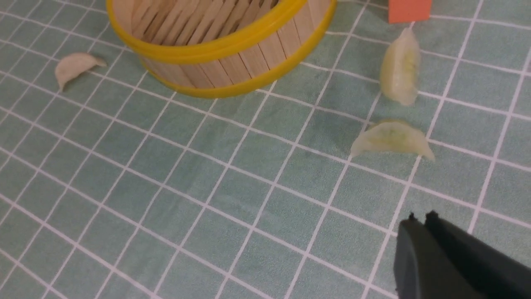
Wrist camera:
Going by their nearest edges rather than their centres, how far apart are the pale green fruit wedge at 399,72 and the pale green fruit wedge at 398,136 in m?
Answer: 0.03 metres
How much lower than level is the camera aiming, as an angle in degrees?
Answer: 59 degrees
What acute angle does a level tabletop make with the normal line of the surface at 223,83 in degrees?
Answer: 3 degrees
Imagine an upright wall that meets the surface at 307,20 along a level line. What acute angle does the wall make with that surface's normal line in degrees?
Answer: 88 degrees
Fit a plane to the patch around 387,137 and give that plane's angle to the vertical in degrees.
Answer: 25 degrees
